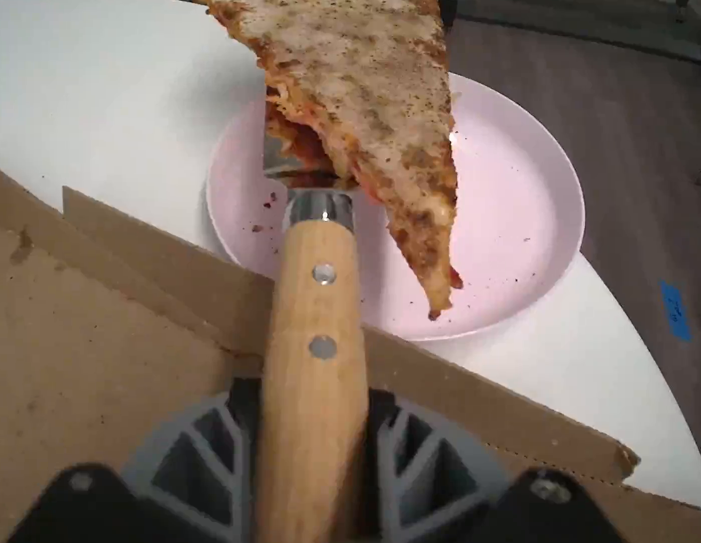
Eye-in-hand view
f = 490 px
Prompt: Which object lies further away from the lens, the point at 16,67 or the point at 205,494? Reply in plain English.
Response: Between the point at 16,67 and the point at 205,494, the more distant from the lens is the point at 16,67.

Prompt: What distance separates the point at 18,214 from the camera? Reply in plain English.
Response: The estimated depth of the point at 18,214 from the camera is 22.4 cm.

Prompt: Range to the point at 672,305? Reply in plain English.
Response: The point at 672,305 has a depth from the camera of 112.8 cm.

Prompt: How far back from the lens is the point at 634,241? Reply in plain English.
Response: The scene depth at the point at 634,241 is 122.9 cm.

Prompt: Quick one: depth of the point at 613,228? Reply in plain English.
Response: Looking through the camera, the point at 613,228 is about 124.9 cm away.

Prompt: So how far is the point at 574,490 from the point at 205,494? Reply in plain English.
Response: The Euclidean distance from the point at 574,490 to the point at 205,494 measures 6.6 cm.

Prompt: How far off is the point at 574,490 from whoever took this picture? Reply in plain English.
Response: In camera coordinates, the point at 574,490 has a depth of 7.8 cm.

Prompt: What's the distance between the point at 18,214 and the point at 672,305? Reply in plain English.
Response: Measured point to point, the point at 18,214 and the point at 672,305 are 130.4 cm apart.

